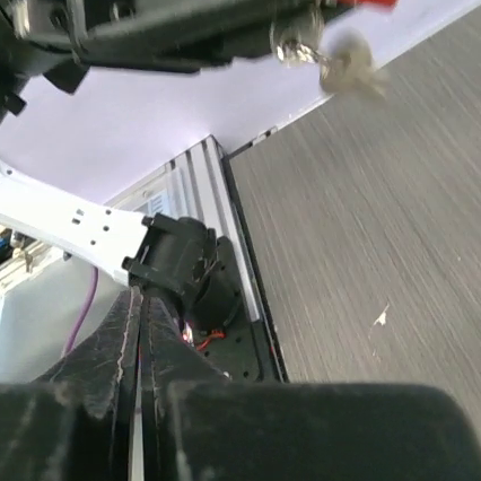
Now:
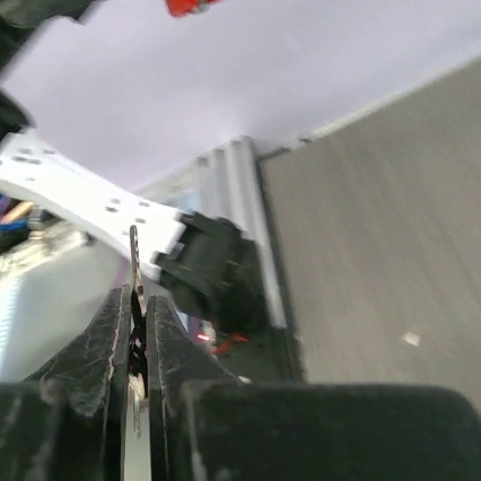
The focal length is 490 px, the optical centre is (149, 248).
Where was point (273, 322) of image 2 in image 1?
[252, 316]
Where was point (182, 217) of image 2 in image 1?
[145, 220]
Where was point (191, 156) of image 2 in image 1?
[162, 161]
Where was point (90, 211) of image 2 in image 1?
[55, 225]
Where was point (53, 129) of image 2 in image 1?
[18, 148]
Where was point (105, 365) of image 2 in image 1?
on the gripper
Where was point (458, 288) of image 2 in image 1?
[423, 264]
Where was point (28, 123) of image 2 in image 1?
out of view
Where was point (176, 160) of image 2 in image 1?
[146, 165]
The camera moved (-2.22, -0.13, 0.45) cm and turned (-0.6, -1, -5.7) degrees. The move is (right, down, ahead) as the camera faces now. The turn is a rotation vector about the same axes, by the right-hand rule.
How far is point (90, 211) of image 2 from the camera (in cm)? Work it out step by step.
Match in image 1: (55, 225)
Lens distortion: small
Without the rotation = (55, 225) rotated by (0.6, 1, 5.7) degrees = (67, 211)
Shift in x = 67 − 90 = -23 px
Pixels from centre = 67 − 149 = -82 px
Depth = (focal length × move right − pixels from centre × move ahead) / shift = (490 × (-2.22) − (-82) × 0.45) / (-23) = (-1087.8 − (-36.9)) / (-23) = -1050.9 / (-23) = 45.7 cm
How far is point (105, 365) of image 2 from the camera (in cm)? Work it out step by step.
Match in image 1: it moves with the camera, so can't triangulate
Estimated depth ≈ 8.8 cm
